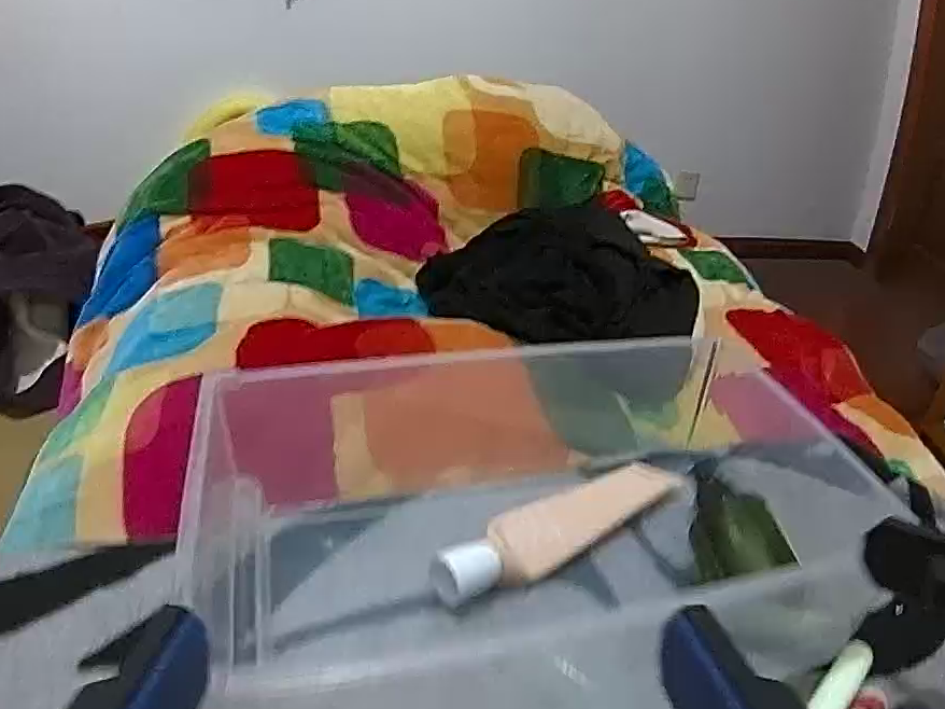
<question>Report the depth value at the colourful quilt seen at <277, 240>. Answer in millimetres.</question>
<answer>703 millimetres</answer>
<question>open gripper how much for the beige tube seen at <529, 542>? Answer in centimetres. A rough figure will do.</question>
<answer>3 centimetres</answer>
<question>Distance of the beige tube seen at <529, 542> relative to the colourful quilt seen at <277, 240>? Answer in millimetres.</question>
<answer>546 millimetres</answer>
